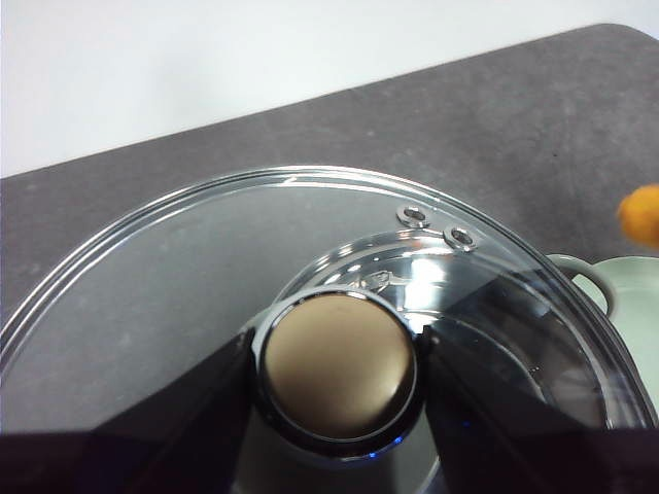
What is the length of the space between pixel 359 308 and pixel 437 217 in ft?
0.29

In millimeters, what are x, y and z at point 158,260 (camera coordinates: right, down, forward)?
(-70, 5, 184)

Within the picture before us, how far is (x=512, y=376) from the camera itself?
0.17 m

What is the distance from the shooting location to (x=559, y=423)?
0.08m

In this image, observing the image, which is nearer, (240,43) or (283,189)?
(283,189)

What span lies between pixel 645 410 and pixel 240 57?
0.67 meters

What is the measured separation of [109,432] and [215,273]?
11.2cm

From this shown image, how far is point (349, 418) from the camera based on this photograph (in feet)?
0.34

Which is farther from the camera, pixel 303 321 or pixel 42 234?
pixel 42 234

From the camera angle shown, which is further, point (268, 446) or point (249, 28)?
point (249, 28)

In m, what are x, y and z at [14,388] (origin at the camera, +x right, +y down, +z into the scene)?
(-0.108, 0.047, 0.156)

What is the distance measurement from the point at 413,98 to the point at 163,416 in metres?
0.76

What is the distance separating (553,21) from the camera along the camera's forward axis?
86.2cm

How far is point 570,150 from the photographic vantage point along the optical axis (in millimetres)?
659

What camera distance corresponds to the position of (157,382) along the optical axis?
0.539ft

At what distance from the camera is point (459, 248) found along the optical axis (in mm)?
184

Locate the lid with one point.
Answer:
(186, 279)

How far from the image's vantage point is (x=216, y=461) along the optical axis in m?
0.10
